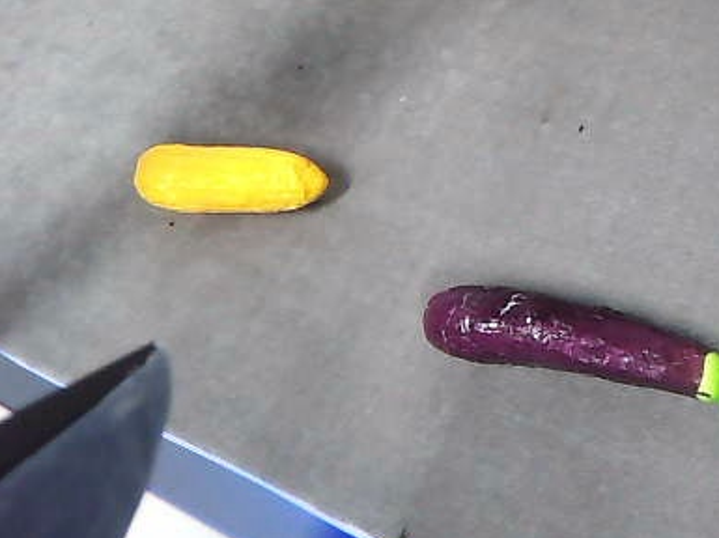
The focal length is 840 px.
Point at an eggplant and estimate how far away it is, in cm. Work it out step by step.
Location: (505, 325)
Edge pixels: (572, 370), (582, 305)
Span in pixels = √((582 - 572)² + (370 - 305)²) = 66 px
Actual span ≈ 3.2 cm
Distance = focal length · actual span / span in pixels = 840 · 3.2 / 66 = 40.7 cm
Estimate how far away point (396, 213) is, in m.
0.512
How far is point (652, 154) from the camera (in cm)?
47.9
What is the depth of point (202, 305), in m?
0.523
